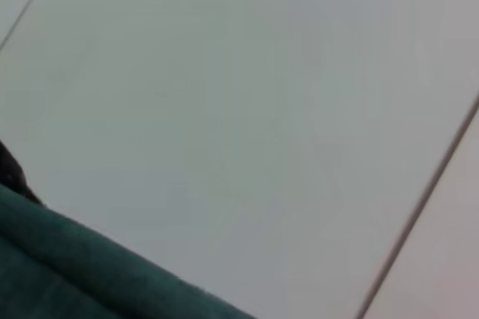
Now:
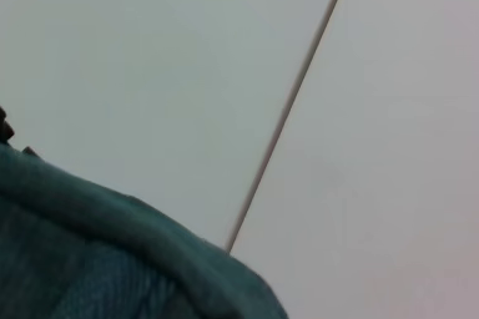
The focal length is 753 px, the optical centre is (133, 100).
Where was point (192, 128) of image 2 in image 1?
[294, 258]
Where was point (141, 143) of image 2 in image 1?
[238, 266]
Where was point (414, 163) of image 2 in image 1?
out of view
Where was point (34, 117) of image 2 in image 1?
[130, 221]
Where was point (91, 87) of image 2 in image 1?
[192, 199]
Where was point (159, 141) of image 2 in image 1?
[256, 266]
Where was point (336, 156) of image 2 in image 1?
[449, 313]
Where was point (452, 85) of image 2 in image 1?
out of view
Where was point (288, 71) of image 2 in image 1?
[403, 214]
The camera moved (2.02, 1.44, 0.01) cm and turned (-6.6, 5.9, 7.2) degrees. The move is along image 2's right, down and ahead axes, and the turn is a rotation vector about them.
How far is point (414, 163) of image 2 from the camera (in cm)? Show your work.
In image 1: out of view, so can't triangulate
Estimated depth ≈ 42.1 cm
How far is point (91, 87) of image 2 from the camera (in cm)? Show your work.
In image 1: (192, 199)
Lens distortion: small
Corrected for the turn = (192, 199) rotated by (6.6, -5.9, -7.2) degrees = (121, 108)
Parallax in x = 121 − 91 = 30 px
Pixels from centre = 121 − 133 = -12 px
Depth = (focal length × move right − pixels from centre × move ahead) / parallax = (753 × 2.02 − (-12) × 0.01) / 30 = (1521.06 − (-0.12)) / 30 = 1521.18 / 30 = 50.7 cm
